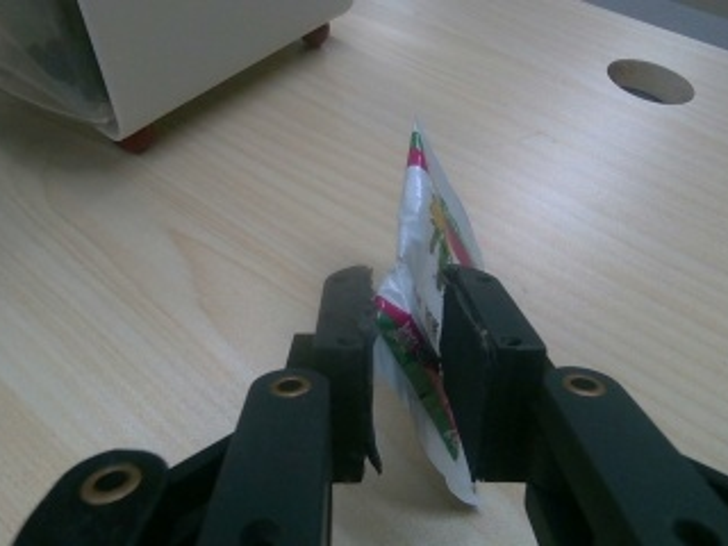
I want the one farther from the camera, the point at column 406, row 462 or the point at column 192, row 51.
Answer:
I'd go with the point at column 192, row 51.
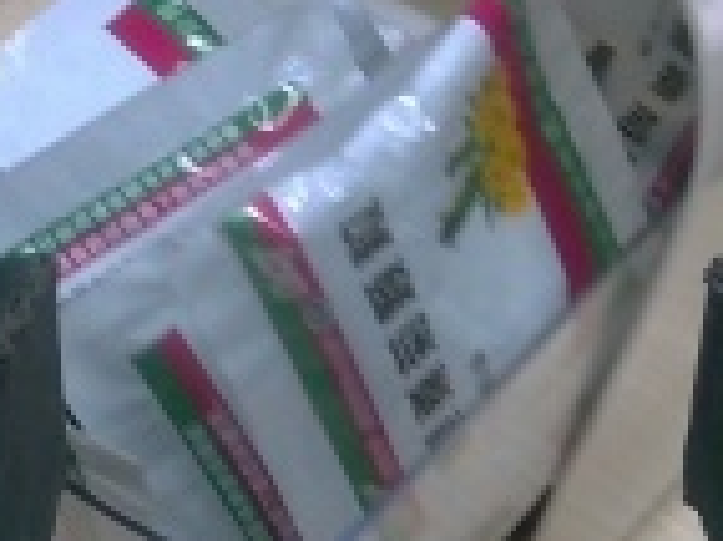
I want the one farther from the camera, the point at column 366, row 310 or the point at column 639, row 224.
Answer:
I'd go with the point at column 639, row 224.
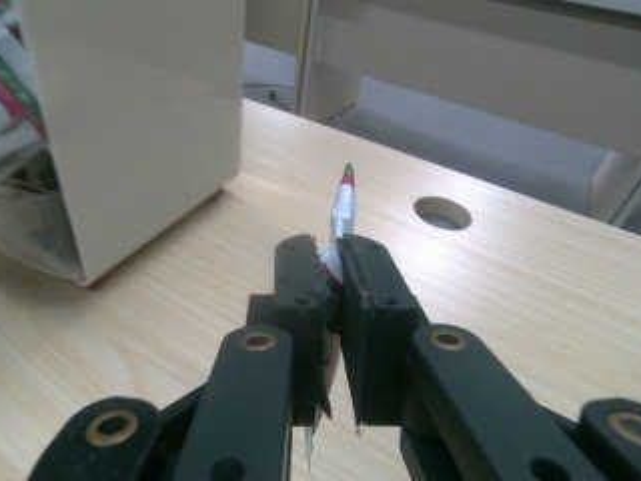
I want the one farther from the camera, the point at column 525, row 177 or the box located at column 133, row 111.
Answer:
I'd go with the point at column 525, row 177.
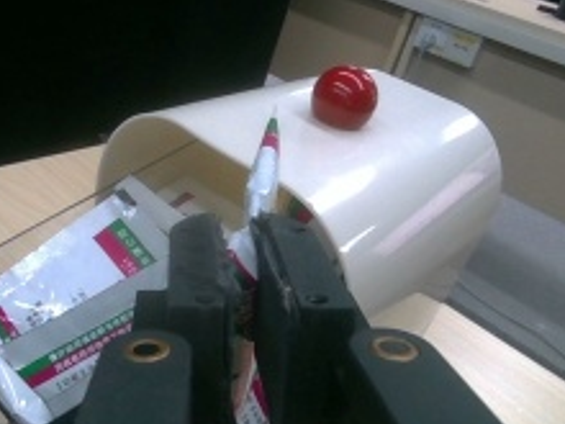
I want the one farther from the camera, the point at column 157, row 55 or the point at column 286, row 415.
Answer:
I'd go with the point at column 157, row 55.
